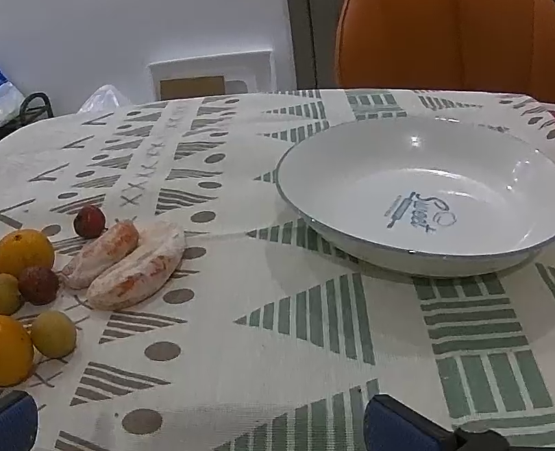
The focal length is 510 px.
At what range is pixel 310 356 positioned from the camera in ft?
0.815

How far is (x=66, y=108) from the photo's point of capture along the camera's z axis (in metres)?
1.936

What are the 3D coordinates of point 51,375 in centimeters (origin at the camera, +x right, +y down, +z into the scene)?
(-11.9, 7.9, 24.4)

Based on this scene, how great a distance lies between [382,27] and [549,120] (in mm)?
402

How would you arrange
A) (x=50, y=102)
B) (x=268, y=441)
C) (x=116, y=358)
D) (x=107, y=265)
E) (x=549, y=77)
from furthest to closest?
(x=50, y=102)
(x=549, y=77)
(x=107, y=265)
(x=116, y=358)
(x=268, y=441)

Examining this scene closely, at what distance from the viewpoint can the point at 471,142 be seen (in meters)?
0.392

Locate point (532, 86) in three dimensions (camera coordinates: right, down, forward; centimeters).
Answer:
(45.9, -25.3, 81.0)

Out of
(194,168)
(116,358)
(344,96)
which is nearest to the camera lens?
(116,358)

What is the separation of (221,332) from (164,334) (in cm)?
3.2

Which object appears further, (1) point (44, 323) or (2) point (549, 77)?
(2) point (549, 77)

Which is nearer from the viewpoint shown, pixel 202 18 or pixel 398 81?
pixel 398 81

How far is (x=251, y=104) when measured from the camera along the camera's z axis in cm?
60.2

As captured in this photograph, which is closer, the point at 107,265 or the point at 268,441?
the point at 268,441

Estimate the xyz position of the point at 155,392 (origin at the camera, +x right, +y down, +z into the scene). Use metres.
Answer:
(-0.058, 0.080, 0.232)

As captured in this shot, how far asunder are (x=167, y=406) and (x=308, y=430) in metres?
0.067

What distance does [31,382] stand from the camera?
0.788 feet

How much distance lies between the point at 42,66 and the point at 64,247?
180.5 cm

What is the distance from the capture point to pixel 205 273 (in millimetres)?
316

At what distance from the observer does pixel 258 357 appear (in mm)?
250

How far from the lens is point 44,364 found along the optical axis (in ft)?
0.830

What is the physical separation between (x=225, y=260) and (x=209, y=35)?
161.8 cm

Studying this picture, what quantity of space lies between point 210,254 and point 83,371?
120 millimetres

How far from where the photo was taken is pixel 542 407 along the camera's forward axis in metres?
0.207
